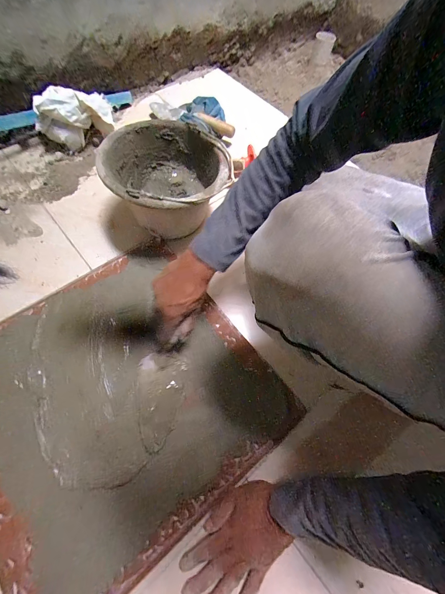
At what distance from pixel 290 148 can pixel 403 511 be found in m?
0.429

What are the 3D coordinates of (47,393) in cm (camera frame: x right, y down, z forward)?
(-31.1, 17.1, 46.4)

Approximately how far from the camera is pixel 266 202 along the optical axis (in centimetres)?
37.5

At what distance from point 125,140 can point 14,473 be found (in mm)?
633

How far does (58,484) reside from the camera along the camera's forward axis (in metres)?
0.405

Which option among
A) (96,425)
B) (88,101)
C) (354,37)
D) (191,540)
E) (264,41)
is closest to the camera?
(191,540)

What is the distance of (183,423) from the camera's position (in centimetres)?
45.1

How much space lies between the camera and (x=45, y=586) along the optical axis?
35.8 centimetres

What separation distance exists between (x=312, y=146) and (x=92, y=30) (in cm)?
77.9

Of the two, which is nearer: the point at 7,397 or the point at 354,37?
the point at 7,397

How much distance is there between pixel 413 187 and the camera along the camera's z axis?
0.493 metres

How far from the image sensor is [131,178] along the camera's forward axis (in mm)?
590

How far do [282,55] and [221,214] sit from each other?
4.259 ft

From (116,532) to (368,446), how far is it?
41.3 centimetres

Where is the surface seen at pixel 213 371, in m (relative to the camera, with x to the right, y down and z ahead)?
(-0.016, 0.142, 0.495)

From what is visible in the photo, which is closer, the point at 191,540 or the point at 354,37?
the point at 191,540

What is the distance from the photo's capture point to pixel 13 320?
520 mm

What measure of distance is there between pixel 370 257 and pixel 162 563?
19.67 inches

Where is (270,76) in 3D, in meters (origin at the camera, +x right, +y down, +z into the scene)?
(0.214, -0.987, 1.169)

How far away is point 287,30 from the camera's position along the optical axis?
1.132 metres

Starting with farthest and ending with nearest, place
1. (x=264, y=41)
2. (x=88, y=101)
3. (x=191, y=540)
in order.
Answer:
(x=264, y=41), (x=88, y=101), (x=191, y=540)

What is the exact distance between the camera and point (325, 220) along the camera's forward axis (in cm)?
19.4

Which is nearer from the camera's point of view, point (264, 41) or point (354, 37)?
point (264, 41)
